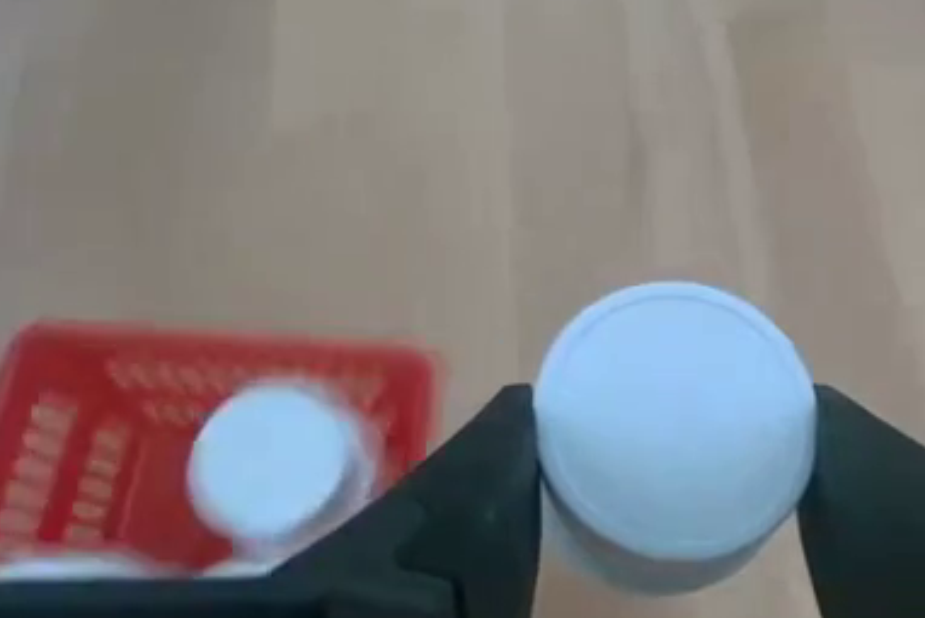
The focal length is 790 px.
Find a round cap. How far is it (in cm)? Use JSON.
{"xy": [674, 403], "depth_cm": 9.6}
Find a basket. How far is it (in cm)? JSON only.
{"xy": [105, 391], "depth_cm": 22.0}
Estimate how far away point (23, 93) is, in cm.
30.1
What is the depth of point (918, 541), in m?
0.068
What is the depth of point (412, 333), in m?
0.270
